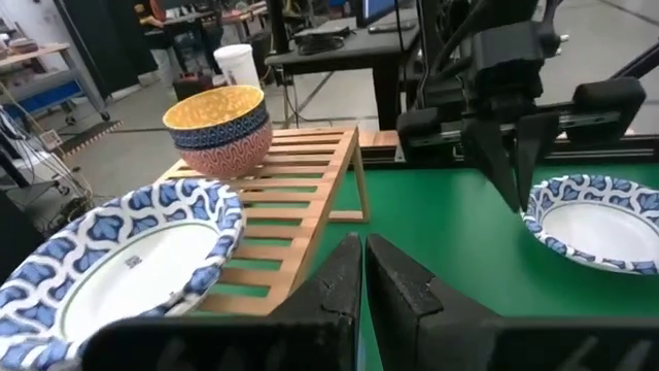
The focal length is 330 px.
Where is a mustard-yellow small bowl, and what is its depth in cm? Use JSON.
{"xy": [218, 127], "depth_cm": 35.5}
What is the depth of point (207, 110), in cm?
44.1
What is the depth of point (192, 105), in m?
0.430
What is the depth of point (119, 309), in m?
0.258
